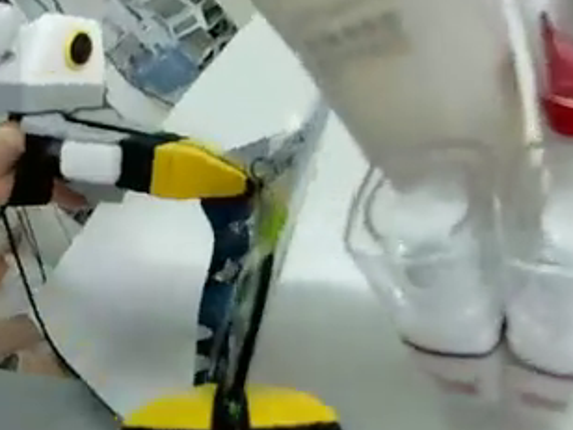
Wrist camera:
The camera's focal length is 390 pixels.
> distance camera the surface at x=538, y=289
Around 58 mm
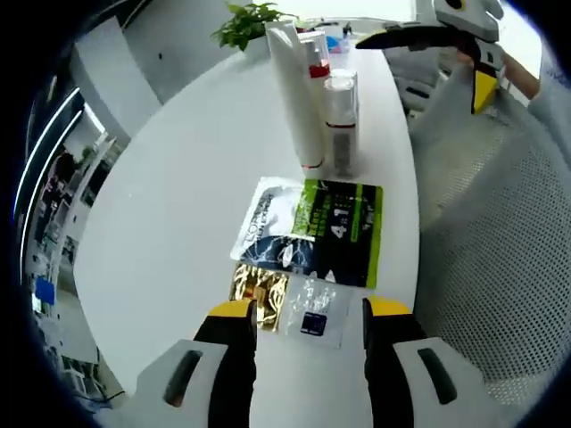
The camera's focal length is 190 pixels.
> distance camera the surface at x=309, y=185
Around 227 mm
